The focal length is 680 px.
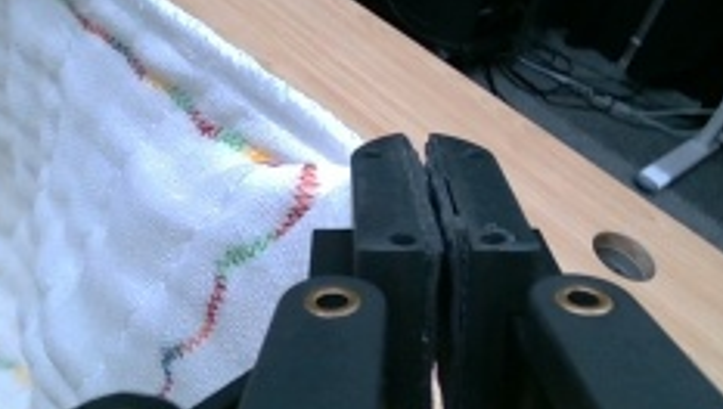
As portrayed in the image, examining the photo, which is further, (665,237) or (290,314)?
(665,237)

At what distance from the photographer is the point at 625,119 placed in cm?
205.9

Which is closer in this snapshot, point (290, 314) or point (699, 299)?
point (290, 314)

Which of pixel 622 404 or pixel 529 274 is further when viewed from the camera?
pixel 529 274

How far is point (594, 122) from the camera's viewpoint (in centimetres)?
200.4

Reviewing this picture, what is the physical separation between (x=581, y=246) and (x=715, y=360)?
11.3 cm

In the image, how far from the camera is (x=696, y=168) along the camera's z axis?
77.72 inches

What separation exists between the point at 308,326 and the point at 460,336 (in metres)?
0.022

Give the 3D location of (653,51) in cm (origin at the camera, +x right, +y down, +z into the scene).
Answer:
(93.9, -49.5, 212.8)

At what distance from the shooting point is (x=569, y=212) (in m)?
0.533

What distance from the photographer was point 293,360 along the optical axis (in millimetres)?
62

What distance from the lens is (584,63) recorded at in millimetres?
2224

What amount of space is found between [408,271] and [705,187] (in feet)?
6.813

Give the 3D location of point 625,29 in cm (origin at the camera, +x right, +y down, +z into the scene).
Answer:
(87.3, -58.1, 218.2)

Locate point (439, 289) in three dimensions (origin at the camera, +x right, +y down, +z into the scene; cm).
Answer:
(0.9, 1.0, 8.2)

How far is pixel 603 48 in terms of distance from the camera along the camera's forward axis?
2.253 meters

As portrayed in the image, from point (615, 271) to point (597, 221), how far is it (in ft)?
0.169

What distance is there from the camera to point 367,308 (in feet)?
0.226

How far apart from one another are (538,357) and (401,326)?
0.054ft

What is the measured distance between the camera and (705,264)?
1.734 ft

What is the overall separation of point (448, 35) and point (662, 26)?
77.4 centimetres

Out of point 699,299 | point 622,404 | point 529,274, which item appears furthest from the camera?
point 699,299

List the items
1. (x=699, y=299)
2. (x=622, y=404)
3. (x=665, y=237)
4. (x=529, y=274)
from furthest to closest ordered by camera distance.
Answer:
(x=665, y=237)
(x=699, y=299)
(x=529, y=274)
(x=622, y=404)
